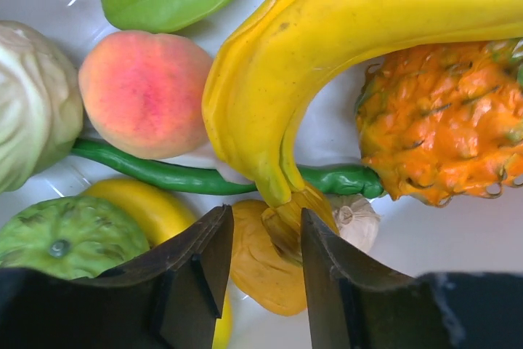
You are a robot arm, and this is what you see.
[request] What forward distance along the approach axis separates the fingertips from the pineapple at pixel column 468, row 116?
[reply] 0.031 m
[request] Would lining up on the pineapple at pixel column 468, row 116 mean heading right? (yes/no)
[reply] yes
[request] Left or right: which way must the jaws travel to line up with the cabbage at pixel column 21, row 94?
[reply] left
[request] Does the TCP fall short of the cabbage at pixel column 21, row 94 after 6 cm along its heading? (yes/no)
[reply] no
